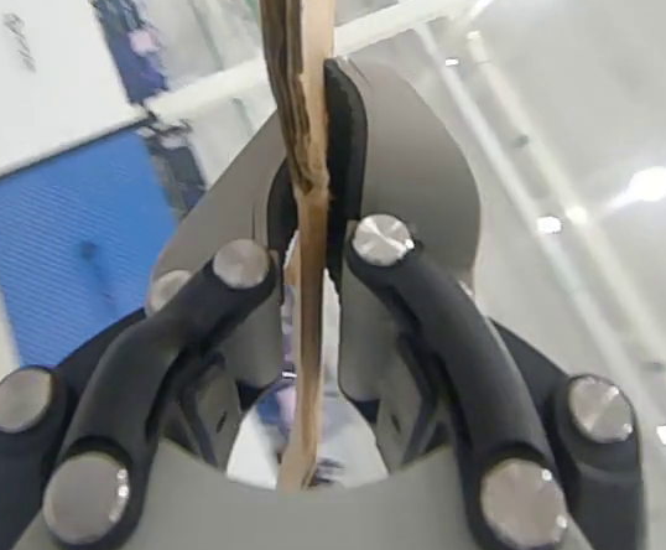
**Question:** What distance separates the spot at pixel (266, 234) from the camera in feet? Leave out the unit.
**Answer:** 0.3

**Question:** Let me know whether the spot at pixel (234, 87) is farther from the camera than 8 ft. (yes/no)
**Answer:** yes

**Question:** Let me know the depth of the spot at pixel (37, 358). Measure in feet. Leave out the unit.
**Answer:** 10.4

